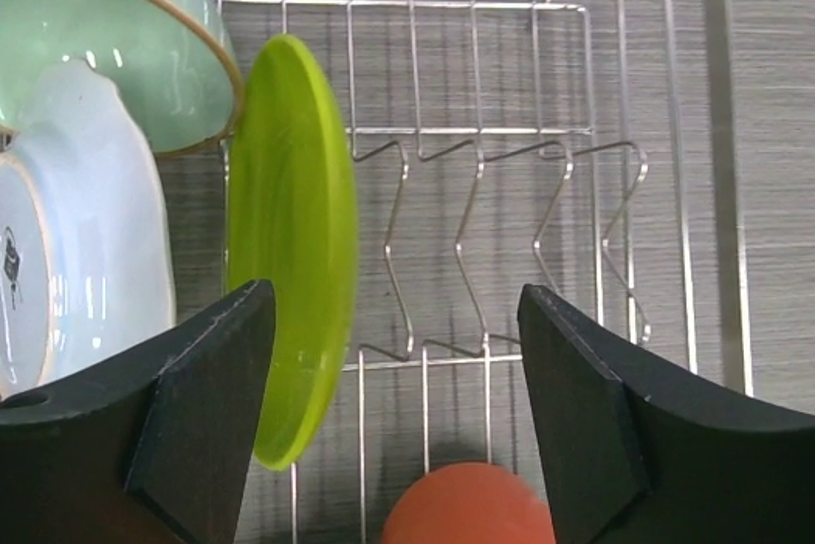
Operator: In terms of the image's left and right, which way does the dish rack at (529, 70) go to reach the lime-green plate at (290, 191)? Answer in JSON.
Robot: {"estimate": "left"}
Operator: Tell me: is the dish rack at (529, 70) closer to or farther from the camera than the lime-green plate at (290, 191)? Answer in JSON.
Robot: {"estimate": "farther"}
Operator: Relative to the photo, should the dish rack at (529, 70) be pushed down or up so it arrives at the lime-green plate at (290, 191)? Answer in JSON.
Robot: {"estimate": "down"}
